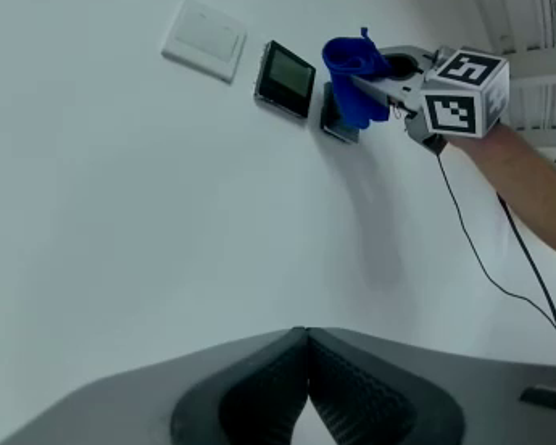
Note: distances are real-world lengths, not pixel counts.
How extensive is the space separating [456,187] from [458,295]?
0.436 metres

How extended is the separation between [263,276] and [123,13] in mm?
352

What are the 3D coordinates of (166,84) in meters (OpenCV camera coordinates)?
(-0.121, -0.146, 0.228)

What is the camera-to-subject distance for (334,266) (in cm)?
39.5

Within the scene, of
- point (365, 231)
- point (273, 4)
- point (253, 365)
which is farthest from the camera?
point (365, 231)

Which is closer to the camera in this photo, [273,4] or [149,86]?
[149,86]

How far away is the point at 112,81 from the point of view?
0.643 feet

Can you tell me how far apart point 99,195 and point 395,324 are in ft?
2.040

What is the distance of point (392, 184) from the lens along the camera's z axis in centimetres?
48.4

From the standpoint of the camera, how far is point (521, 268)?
119.4cm

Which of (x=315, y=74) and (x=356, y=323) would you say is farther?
(x=356, y=323)

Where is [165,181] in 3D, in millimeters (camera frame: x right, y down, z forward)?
(-117, -42, 240)

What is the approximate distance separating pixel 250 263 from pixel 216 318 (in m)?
0.079

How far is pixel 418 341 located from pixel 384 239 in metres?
0.418

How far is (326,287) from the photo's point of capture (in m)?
0.386

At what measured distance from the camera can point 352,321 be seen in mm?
431

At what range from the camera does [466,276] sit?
2.713 ft

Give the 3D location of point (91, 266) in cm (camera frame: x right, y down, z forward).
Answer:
(-18.0, 4.4, 20.5)

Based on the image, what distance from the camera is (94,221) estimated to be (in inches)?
8.04

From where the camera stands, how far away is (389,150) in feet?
1.541

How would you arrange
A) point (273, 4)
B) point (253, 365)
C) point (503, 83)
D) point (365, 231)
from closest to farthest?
point (253, 365)
point (503, 83)
point (273, 4)
point (365, 231)

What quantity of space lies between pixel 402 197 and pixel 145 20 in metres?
0.553

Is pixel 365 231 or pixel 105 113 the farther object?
pixel 365 231
